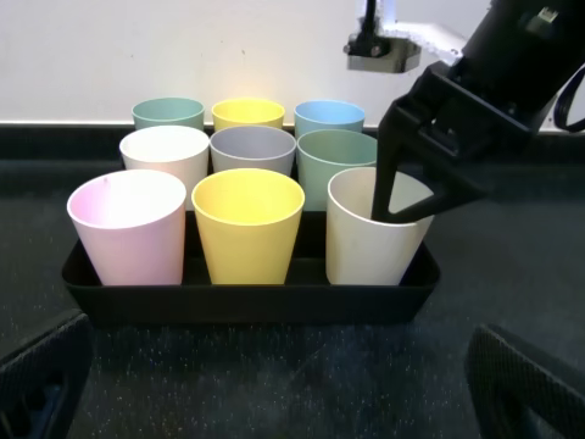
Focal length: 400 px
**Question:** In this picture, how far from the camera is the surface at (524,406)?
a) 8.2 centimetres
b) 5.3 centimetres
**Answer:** a)

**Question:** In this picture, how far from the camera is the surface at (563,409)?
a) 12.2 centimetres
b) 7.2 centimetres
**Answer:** b)

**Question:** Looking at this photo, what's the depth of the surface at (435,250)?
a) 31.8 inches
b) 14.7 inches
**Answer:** b)

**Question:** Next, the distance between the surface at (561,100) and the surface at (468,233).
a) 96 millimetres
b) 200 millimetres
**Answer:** b)

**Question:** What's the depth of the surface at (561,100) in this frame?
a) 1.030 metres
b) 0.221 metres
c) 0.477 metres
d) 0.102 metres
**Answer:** b)

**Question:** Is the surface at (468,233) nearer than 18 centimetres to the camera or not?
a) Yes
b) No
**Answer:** b)

